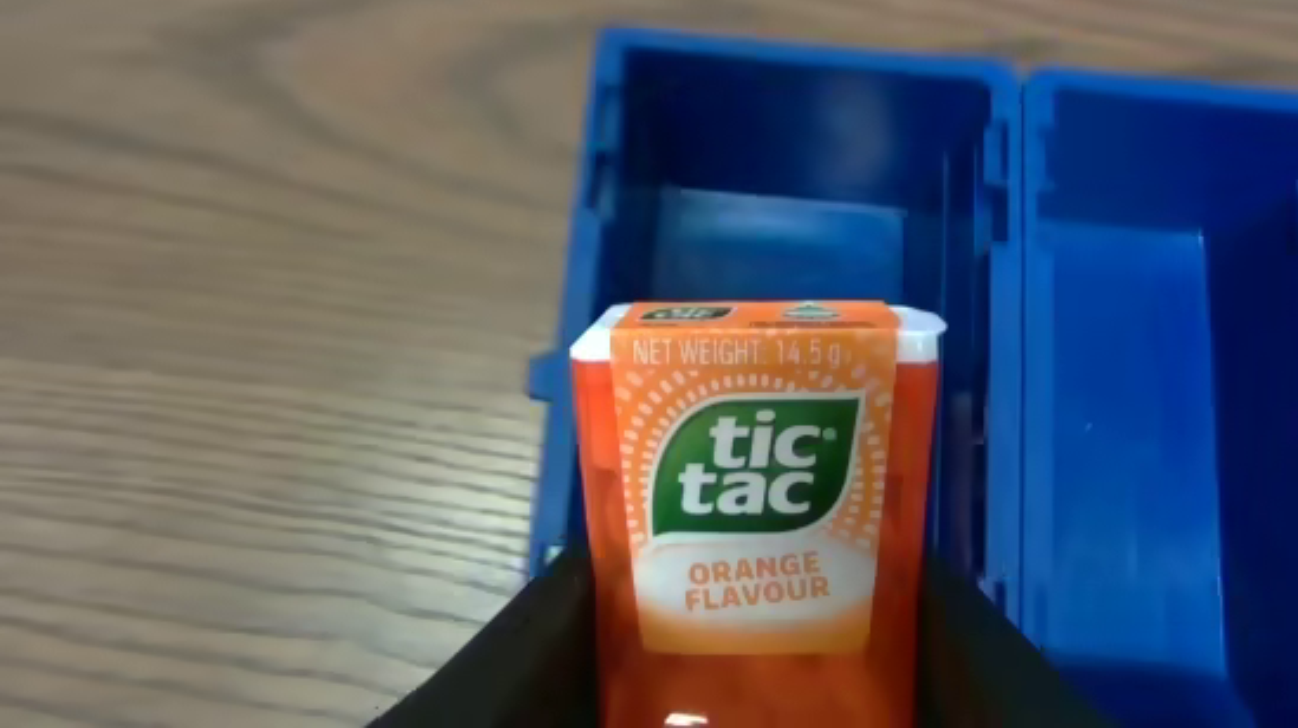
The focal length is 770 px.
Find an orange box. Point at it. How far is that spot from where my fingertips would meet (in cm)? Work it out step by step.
Where the fingertips would meet: at (741, 588), depth ≈ 9.6 cm
Orange box: at (753, 405), depth ≈ 7.6 cm
Ahead = object depth − fingertip depth = 7.6 − 9.6 = -2.0 cm
Right of the fingertips ≈ 0.1 cm
Down from the fingertips ≈ -2.6 cm
Total distance = √(ahead² + right² + down²) = √((-2.0)² + 0.1² + (-2.6)²) = 3.3 cm
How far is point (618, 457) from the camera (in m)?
0.08
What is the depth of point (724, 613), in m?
0.08
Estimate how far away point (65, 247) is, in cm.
24.0
